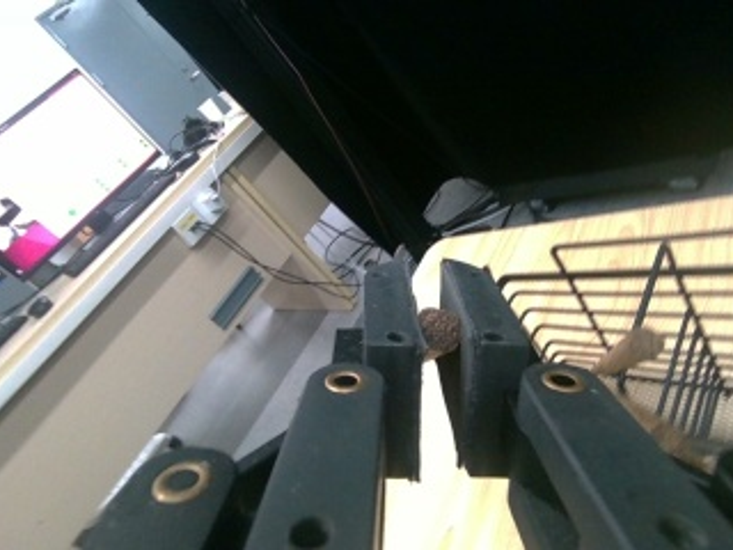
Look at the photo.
Query: In this image, which is closer: the basket near (688, 299) or pixel (690, 101)? Use a full sentence.
Result: Of the basket near (688, 299) and pixel (690, 101), the lower depth value goes to the basket near (688, 299).
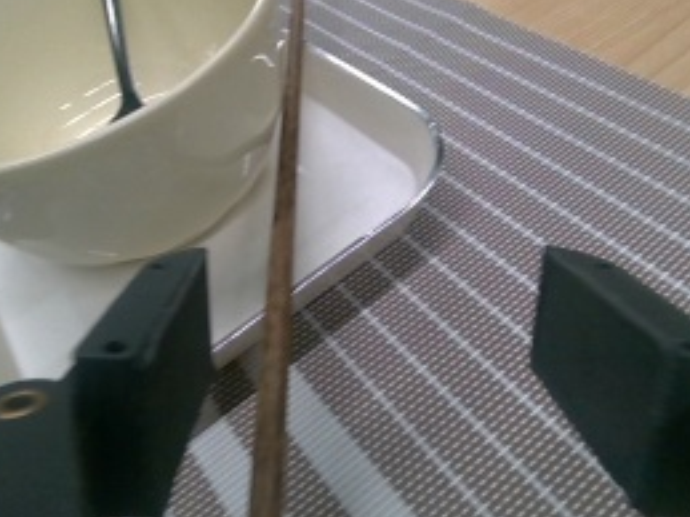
Query: In this image, which is closer: the brown chopstick near (281, 233) or the white tray near (352, 177)? Use a full sentence.
Result: Of the brown chopstick near (281, 233) and the white tray near (352, 177), the lower depth value goes to the brown chopstick.
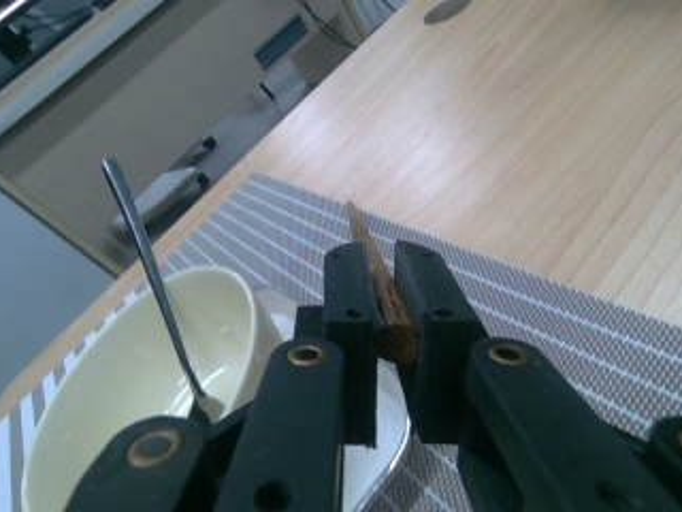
Query: In this image, which is closer: pixel (668, 77) or pixel (201, 237)? Use a full sentence.
Result: Of pixel (668, 77) and pixel (201, 237), the lower depth value goes to pixel (668, 77).
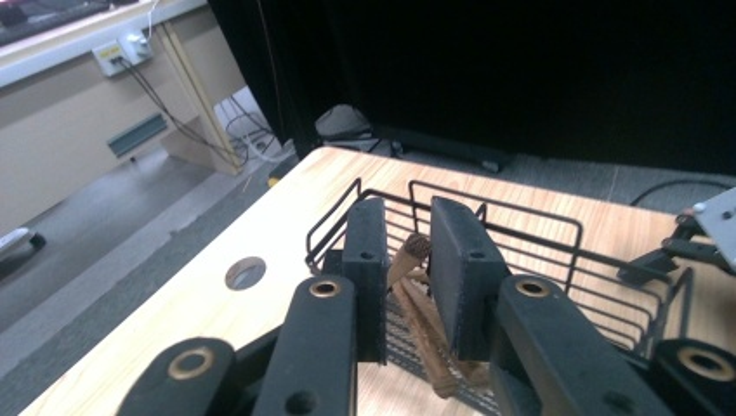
Query: In this image, which is closer: pixel (483, 181) or pixel (250, 32)? Use a full sentence.
Result: Of pixel (483, 181) and pixel (250, 32), the lower depth value goes to pixel (483, 181).
